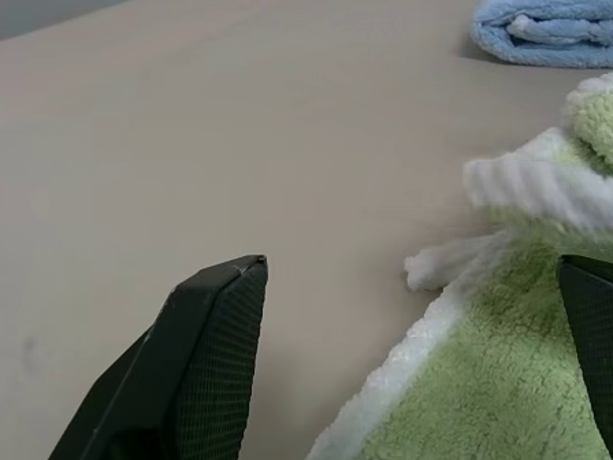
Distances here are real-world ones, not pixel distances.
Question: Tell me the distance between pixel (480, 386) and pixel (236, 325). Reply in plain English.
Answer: I get 0.061 m.

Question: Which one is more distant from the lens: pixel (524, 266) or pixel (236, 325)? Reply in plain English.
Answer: It's pixel (524, 266).

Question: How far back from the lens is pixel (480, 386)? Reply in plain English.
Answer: The camera is 0.115 m from pixel (480, 386).

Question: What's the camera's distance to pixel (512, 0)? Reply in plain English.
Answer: The depth is 0.378 m.

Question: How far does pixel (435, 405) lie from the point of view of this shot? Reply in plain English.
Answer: It's about 0.114 m away.

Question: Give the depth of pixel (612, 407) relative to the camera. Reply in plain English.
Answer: Its depth is about 0.077 m.

